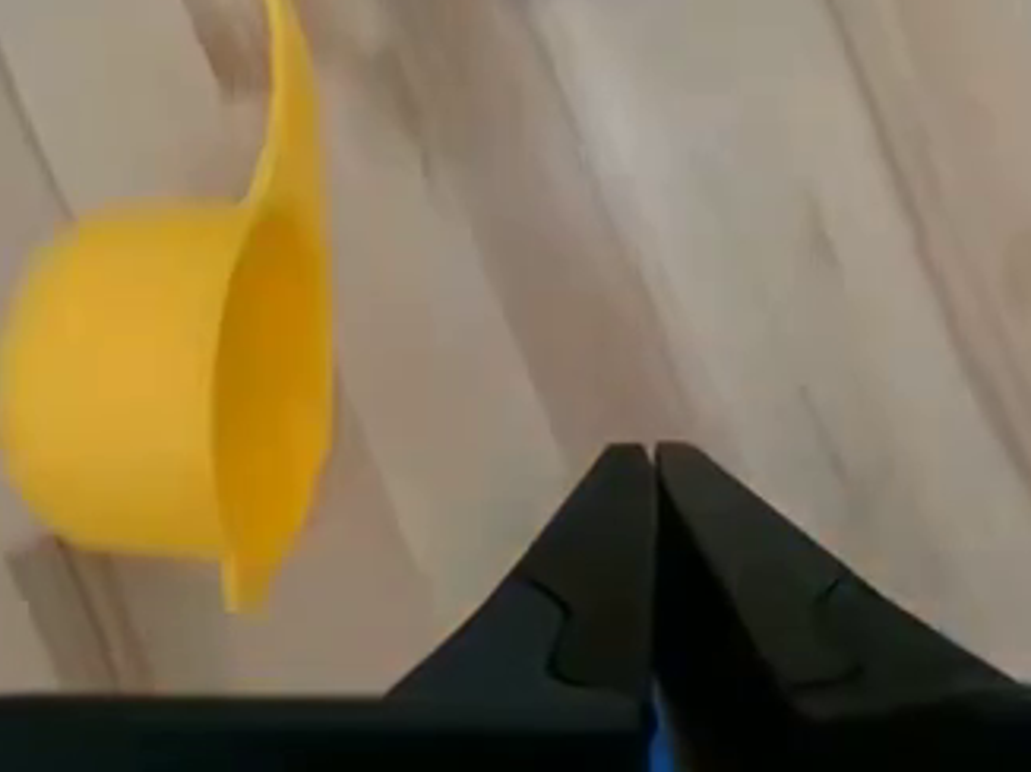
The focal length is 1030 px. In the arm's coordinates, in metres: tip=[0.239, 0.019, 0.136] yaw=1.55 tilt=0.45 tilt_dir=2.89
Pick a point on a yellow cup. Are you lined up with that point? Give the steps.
Yellow cup: pixel (166, 340)
Where the gripper would land: (519, 431)
Error right in the image ≈ -0.064 m
Error up in the image ≈ 0.017 m
Image right, in the arm's axes = (cos(yaw), sin(yaw)) = (cos(1.55), sin(1.55)) = (0.021, 1.000)
Image up, in the arm's axes = (-sin(yaw), cos(yaw)) = (-1.000, 0.021)
Move = error right × image right + error up × image up = -0.064 × (0.021, 1.000) + 0.017 × (-1.000, 0.021) = (-0.018, -0.064) m
Goal = tip + move = (0.239, 0.019) + (-0.018, -0.064) = (0.221, -0.045) m
Distance to move = √((-0.018)² + (-0.064)²) = 0.066 m
Lined up (within 0.02 m)? 0.066 ≥ 0.02, so no
